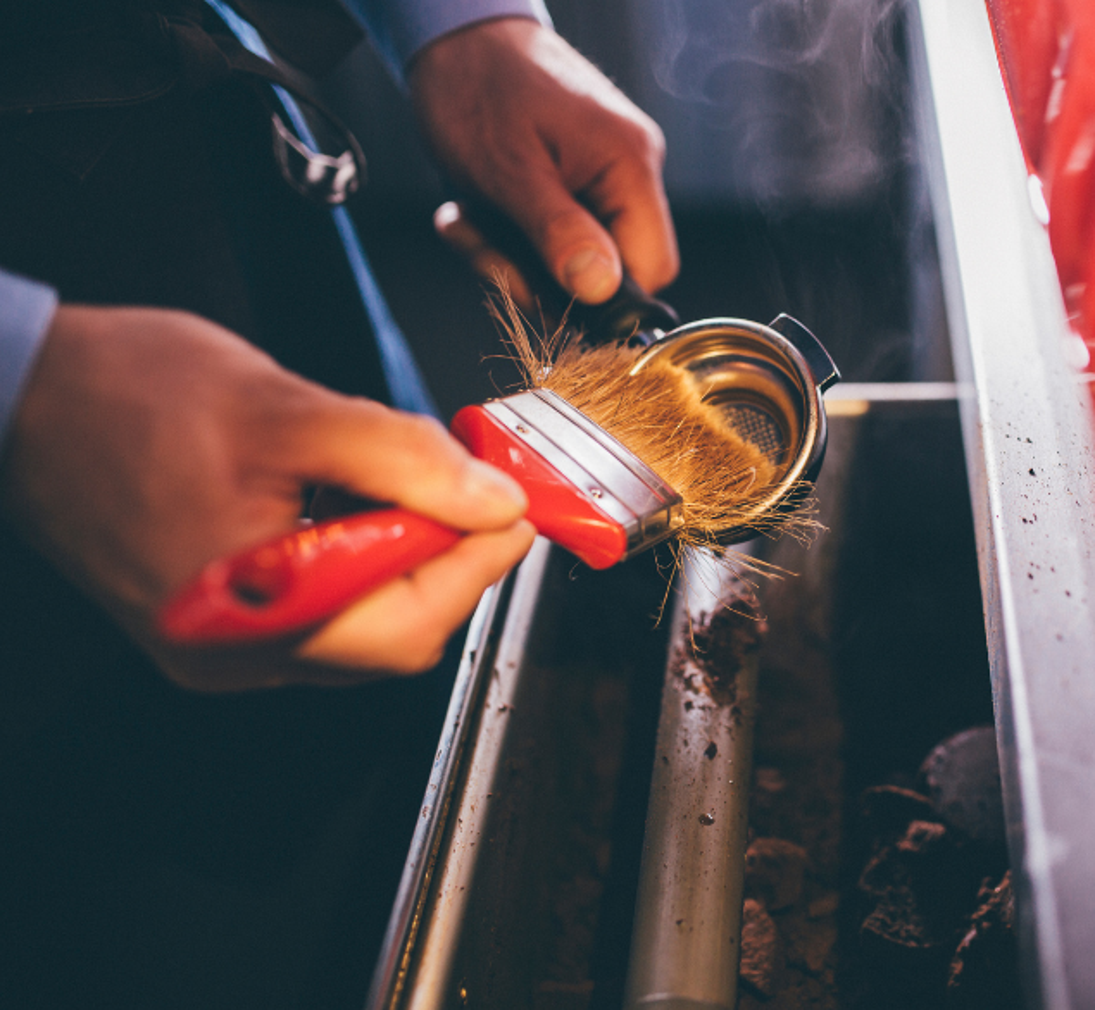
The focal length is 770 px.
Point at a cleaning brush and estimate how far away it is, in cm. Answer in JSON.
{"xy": [573, 471], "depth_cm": 20.5}
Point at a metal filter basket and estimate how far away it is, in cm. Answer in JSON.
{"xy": [759, 397], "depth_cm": 26.5}
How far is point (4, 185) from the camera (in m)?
0.23
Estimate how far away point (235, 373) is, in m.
0.16
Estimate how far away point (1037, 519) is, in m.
0.18
